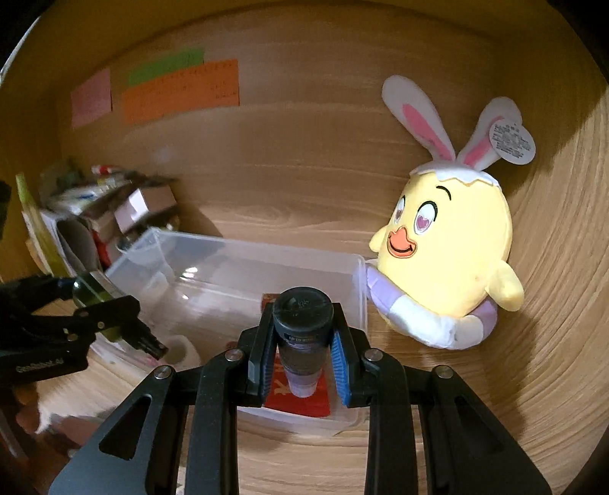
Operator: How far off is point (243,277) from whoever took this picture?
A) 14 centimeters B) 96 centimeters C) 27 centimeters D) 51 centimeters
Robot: C
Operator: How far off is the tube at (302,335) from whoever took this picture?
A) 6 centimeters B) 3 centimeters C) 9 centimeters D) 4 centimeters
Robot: C
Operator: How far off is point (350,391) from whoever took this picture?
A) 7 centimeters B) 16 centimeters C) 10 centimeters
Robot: A
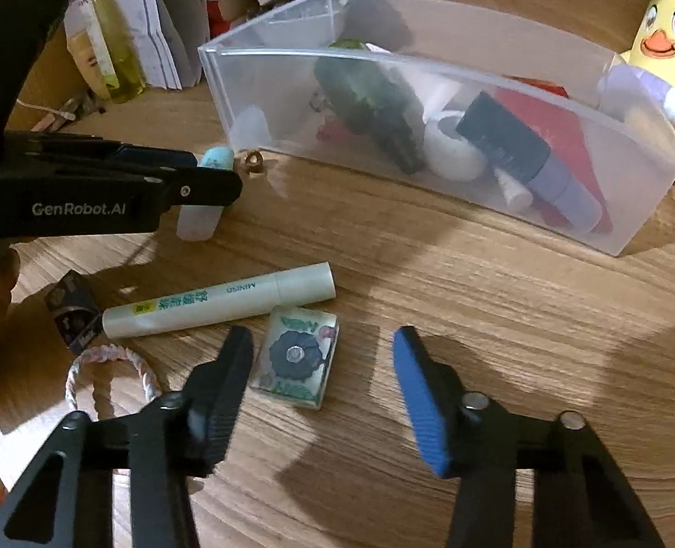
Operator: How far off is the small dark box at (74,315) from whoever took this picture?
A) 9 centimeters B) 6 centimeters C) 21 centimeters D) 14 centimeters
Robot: D
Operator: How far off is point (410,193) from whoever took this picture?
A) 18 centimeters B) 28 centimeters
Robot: A
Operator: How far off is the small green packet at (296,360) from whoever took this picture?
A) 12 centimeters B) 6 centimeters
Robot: A
